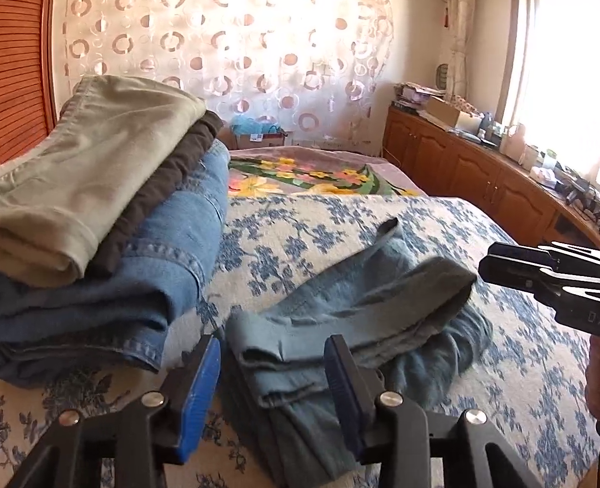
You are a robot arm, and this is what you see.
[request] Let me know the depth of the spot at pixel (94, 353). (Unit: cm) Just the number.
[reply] 13.1
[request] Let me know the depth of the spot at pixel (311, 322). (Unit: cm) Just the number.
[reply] 19.3
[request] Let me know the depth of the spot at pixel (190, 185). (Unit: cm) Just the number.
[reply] 20.3
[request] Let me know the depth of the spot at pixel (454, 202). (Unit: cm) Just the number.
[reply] 48.0
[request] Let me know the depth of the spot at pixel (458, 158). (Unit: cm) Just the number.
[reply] 151.3
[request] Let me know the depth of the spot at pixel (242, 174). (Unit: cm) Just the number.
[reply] 111.3
